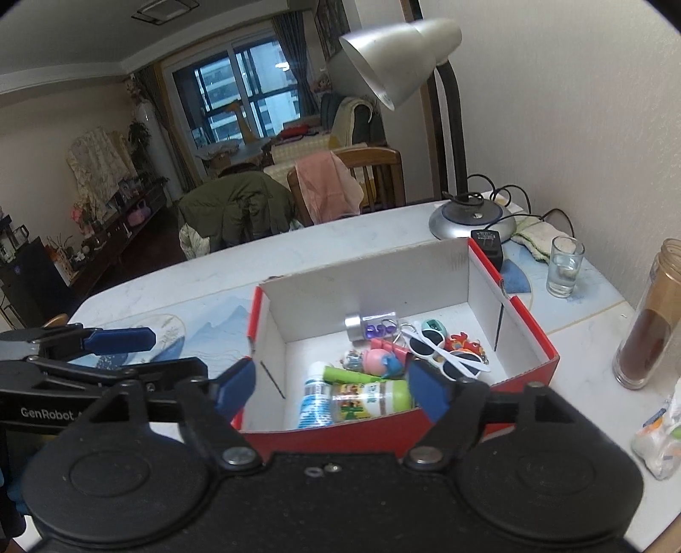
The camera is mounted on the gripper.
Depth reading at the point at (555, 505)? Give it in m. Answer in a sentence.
The camera is 0.03 m from the point at (555, 505).
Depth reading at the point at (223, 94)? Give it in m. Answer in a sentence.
The camera is 4.04 m from the point at (223, 94).
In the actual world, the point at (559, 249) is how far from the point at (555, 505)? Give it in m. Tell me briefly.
roughly 0.45 m
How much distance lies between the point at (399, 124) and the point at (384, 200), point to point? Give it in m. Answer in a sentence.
They're about 1.03 m apart.
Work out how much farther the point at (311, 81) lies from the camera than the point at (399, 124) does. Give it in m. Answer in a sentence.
The point at (311, 81) is farther by 2.14 m.
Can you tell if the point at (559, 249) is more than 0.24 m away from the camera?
yes
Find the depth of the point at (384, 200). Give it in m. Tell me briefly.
Close to 1.25 m.
